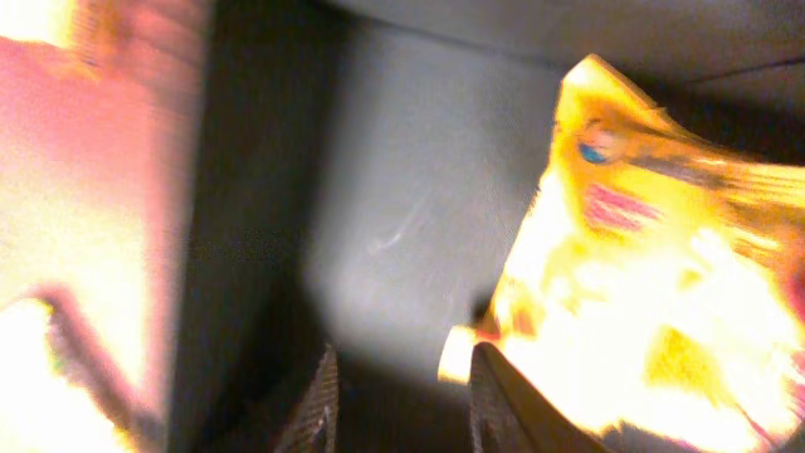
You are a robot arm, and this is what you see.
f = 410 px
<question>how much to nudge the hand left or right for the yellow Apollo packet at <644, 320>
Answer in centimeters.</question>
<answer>Approximately 7.5 centimeters right.</answer>
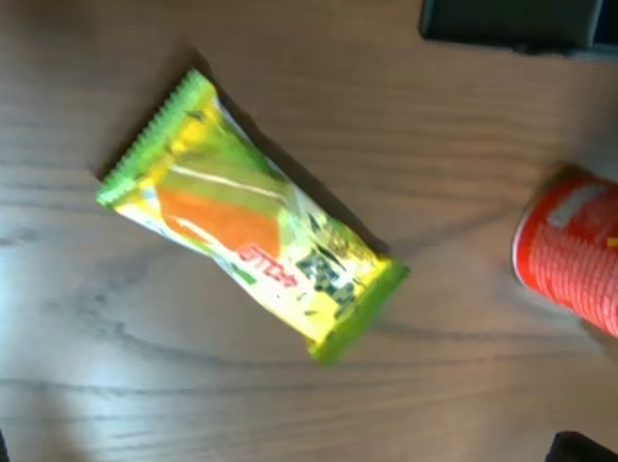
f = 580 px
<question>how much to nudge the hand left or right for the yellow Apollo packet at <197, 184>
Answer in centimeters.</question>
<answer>Approximately 2.5 centimeters left.</answer>
